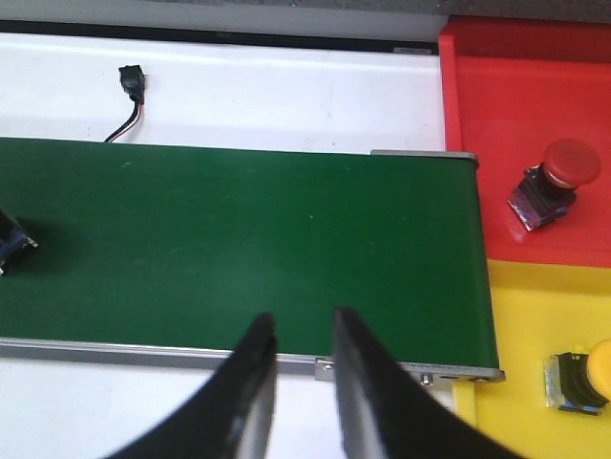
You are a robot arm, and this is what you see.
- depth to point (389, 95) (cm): 46.6
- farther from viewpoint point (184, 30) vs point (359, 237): point (184, 30)
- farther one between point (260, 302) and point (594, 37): point (594, 37)
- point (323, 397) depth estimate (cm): 33.9
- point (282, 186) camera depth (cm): 33.9
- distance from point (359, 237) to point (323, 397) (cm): 11.9
